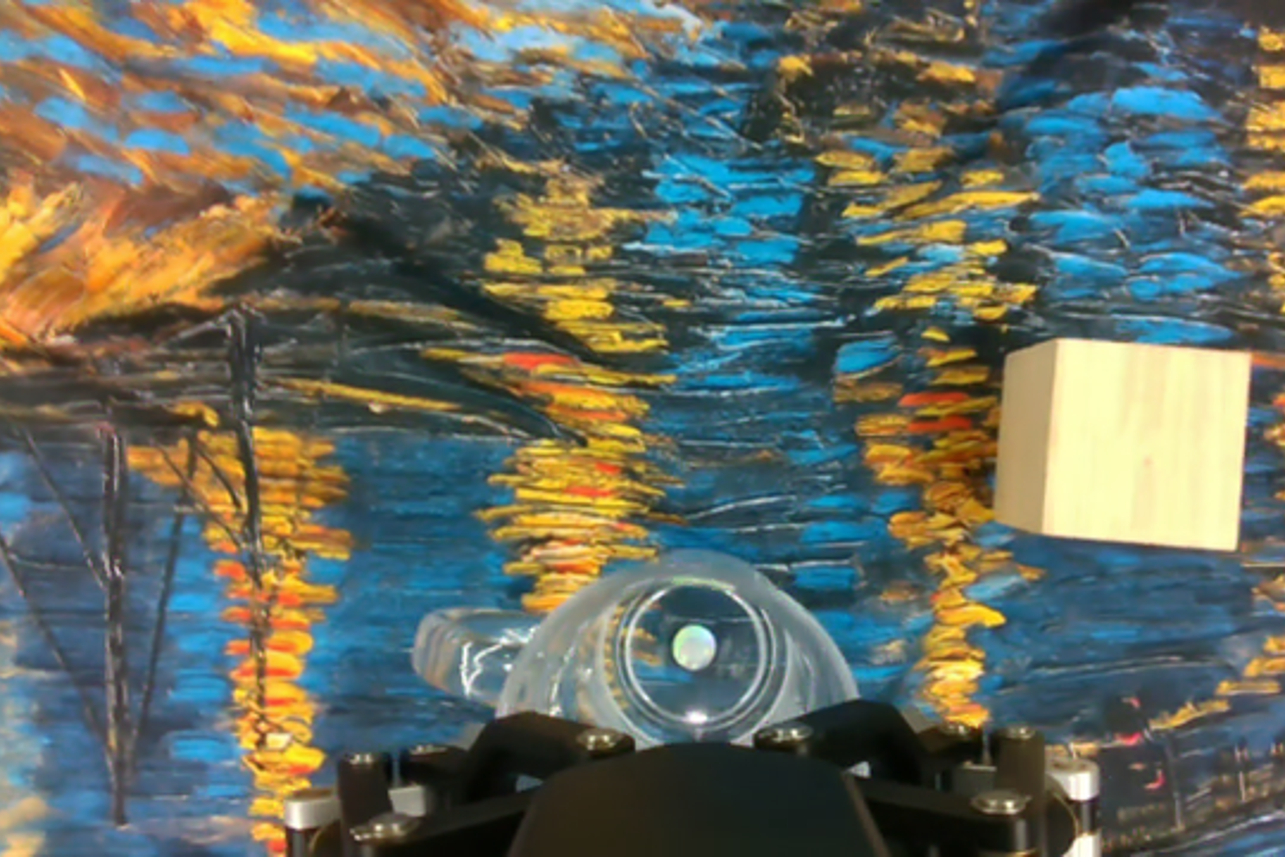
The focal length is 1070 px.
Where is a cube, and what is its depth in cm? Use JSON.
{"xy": [1124, 415], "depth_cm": 33.2}
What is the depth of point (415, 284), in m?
0.39
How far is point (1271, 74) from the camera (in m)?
0.39
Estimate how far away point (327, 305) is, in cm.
39.2
